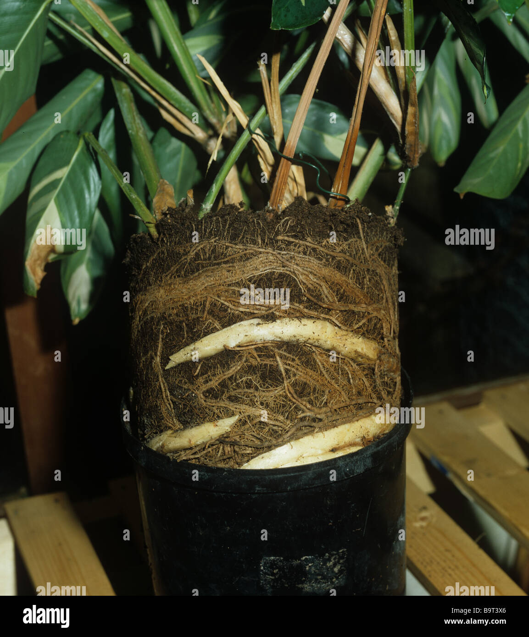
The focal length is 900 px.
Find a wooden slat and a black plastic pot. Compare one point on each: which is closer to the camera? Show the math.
Wooden slat: pixel (447, 550), depth ≈ 81.7 cm
Black plastic pot: pixel (277, 524), depth ≈ 63.3 cm
Compare the depths: 63.3 < 81.7
Closer: black plastic pot
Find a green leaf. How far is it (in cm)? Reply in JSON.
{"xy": [59, 205], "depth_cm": 71.2}
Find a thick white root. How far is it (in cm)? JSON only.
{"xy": [280, 334], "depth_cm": 62.4}
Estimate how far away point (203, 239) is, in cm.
62.9
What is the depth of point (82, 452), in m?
1.046
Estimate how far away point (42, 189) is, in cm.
71.2
